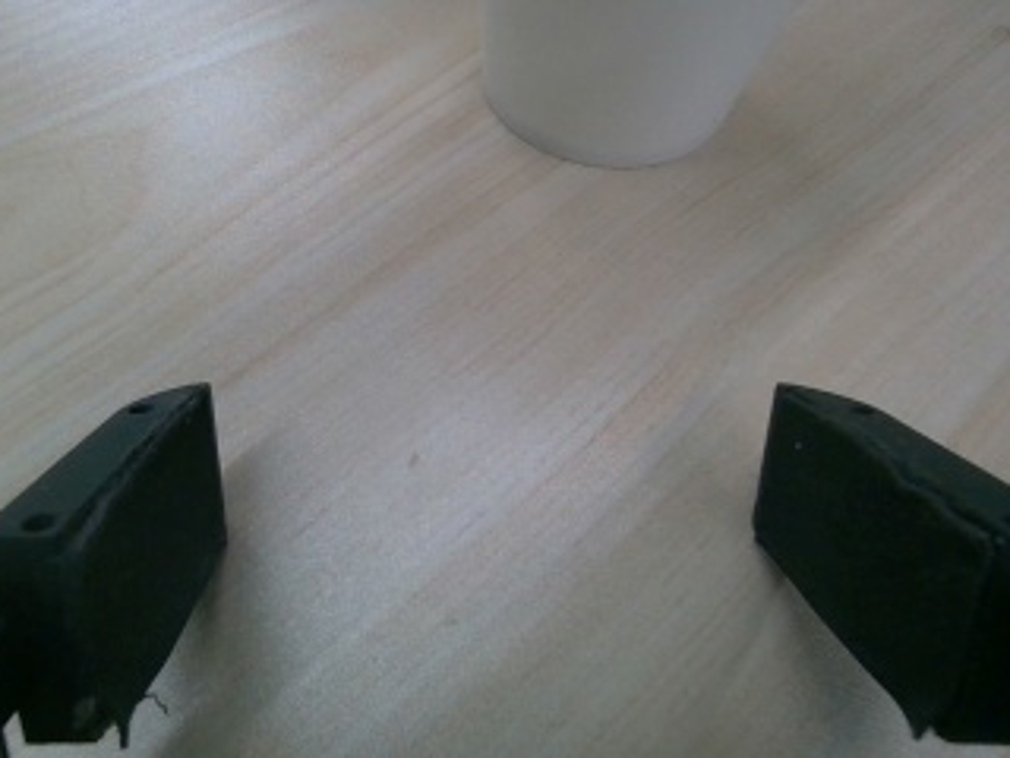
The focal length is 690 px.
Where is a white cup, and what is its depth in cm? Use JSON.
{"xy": [617, 74], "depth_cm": 12.5}
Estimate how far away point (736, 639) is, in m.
0.096
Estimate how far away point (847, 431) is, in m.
0.076
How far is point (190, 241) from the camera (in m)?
0.133
